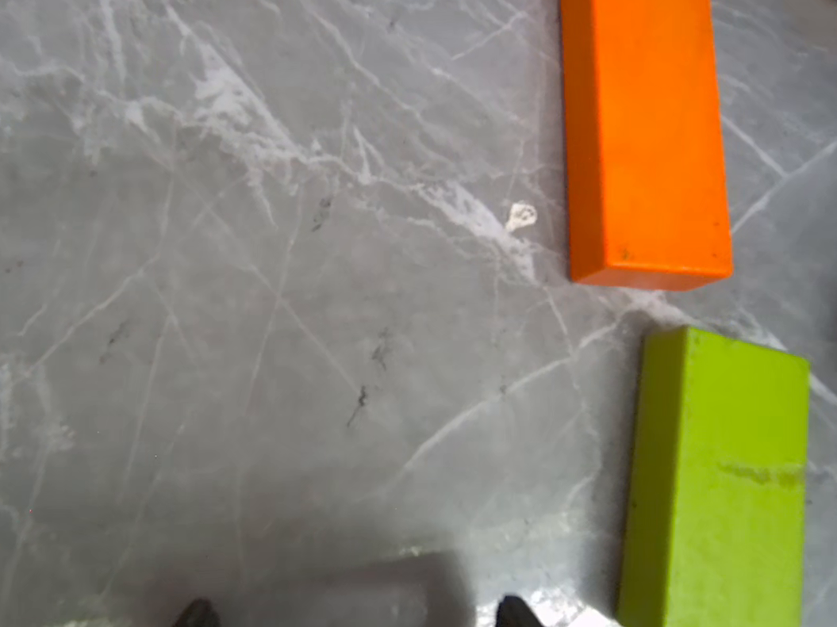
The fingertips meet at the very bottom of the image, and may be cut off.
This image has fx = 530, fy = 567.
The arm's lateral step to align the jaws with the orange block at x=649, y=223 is 6 centimeters right.
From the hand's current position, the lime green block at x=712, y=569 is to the right.
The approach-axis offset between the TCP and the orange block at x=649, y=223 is 4 centimeters.
